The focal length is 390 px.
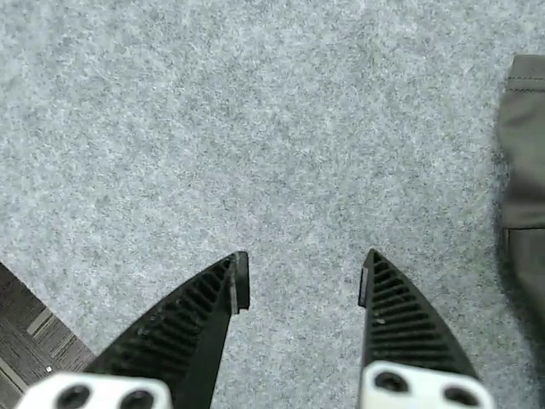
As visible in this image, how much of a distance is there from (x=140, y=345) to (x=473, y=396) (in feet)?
0.221

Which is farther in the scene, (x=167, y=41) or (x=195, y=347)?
(x=167, y=41)

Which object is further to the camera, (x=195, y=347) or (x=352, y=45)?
(x=352, y=45)

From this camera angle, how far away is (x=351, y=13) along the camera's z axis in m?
0.218

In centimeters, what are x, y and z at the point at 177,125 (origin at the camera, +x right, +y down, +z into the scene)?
(-5.2, -4.6, 23.6)

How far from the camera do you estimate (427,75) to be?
0.215 meters

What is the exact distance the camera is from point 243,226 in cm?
23.5

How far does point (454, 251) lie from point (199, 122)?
166mm

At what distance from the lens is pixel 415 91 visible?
217mm

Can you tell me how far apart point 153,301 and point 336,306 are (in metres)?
0.114

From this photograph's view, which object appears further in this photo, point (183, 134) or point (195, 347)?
point (183, 134)

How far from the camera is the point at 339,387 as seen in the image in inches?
9.23

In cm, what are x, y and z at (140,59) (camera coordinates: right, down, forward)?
(-7.4, -8.6, 23.6)

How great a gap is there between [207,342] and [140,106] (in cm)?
17.8

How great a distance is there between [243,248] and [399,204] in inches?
3.74

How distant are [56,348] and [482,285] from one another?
1258 mm

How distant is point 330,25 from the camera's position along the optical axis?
0.220m

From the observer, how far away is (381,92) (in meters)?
0.219

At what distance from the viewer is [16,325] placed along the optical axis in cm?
117.2

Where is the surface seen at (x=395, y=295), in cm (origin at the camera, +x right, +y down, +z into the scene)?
(3.6, 2.6, 10.6)

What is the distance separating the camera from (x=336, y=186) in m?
0.226
